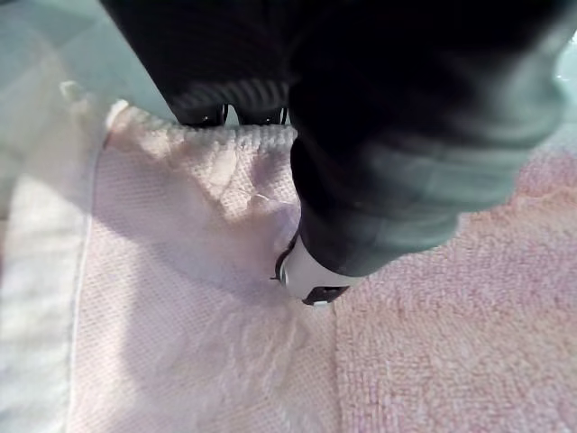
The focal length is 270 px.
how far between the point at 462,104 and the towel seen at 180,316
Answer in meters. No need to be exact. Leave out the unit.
0.12

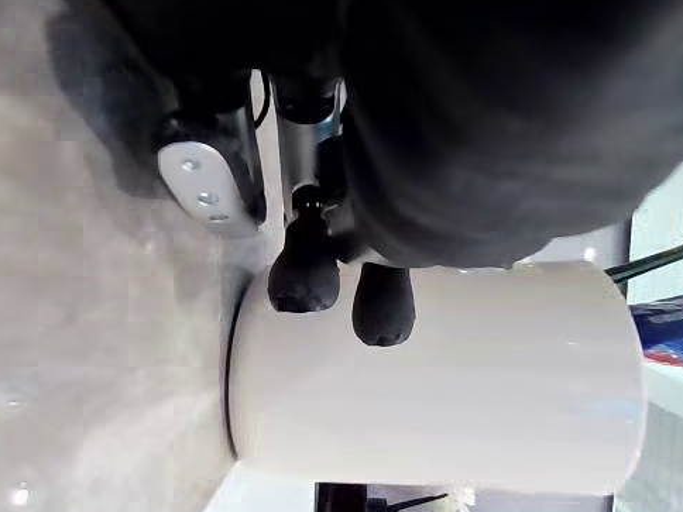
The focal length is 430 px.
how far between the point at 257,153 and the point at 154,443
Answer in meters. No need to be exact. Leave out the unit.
0.07

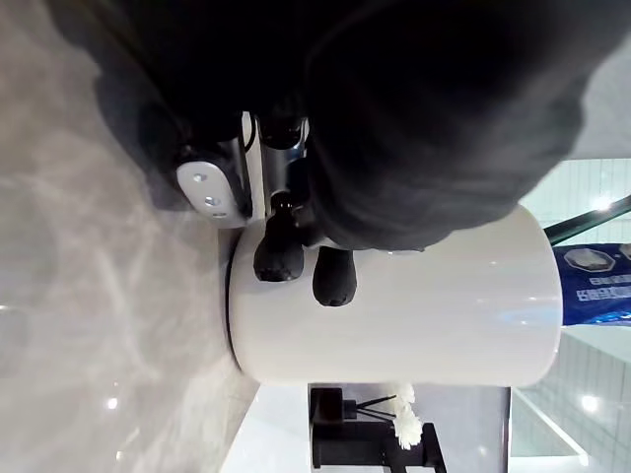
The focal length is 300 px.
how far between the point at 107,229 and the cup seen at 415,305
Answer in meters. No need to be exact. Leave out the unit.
0.10

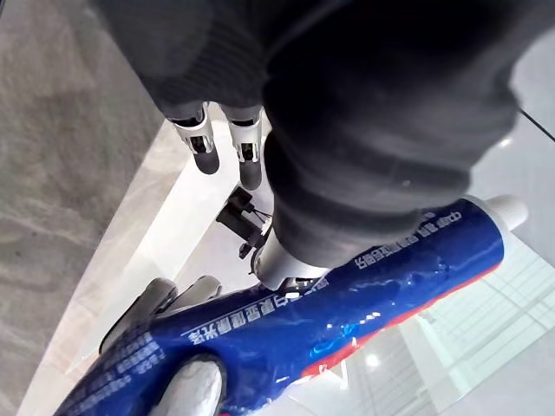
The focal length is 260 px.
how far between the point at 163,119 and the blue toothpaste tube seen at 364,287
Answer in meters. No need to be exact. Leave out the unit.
0.18

